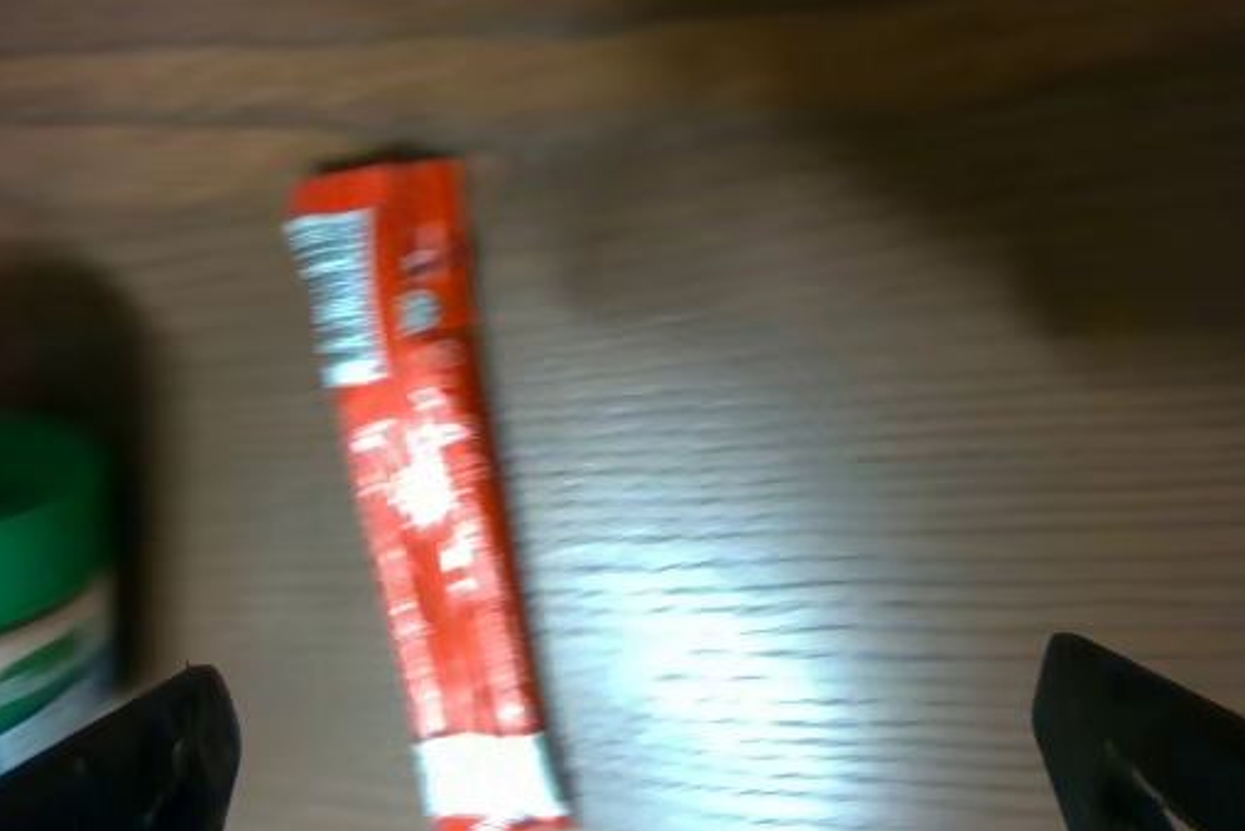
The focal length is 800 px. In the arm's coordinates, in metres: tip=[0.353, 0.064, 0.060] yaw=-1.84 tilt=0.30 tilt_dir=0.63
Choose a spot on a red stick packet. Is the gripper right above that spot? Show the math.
Red stick packet: at (381, 226)
Going straight down, the gripper lands at: (699, 522)
Gap right in the picture ≈ -0.061 m
Gap up in the picture ≈ 0.058 m
Picture right, in the arm's axes = (cos(yaw), sin(yaw)) = (cos(-1.84), sin(-1.84)) = (-0.266, -0.964)
Picture up, in the arm's axes = (-sin(yaw), cos(yaw)) = (0.964, -0.266)
Move = gap right · picture right + gap up · picture up = -0.061 · (-0.266, -0.964) + 0.058 · (0.964, -0.266) = (0.072, 0.043) m
New position = tip + move = (0.353, 0.064) + (0.072, 0.043) = (0.425, 0.107) m
Length of the move = √(0.072² + 0.043²) = 0.084 m
Lined up (within 0.02 m)? 0.084 ≥ 0.02, so no
